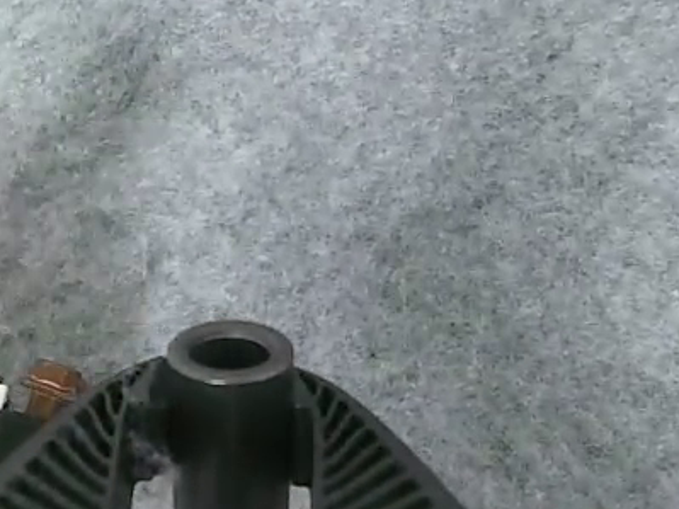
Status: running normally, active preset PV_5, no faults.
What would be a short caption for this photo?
Ribbed black fingers over mottled grey fabric
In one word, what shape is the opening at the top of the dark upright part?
Round
Is the distance from the camera to the point at (647, 400) greater than the distance to the spot @ (228, 438)? Answer yes or no.
Yes.
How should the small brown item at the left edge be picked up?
Move the camera to see all of it first, then grip it gently.
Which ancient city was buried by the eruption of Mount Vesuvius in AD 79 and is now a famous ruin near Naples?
Pompeii was buried by that eruption.
Depth reading at the point at (438, 351)?
8.9 in.
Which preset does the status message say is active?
The active preset is PV_5.
